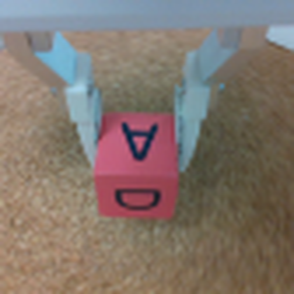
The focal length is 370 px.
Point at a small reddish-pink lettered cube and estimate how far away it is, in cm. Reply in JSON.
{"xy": [138, 176], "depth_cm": 16.0}
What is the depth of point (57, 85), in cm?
13.8
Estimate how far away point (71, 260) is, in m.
0.205
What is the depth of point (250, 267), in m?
0.198
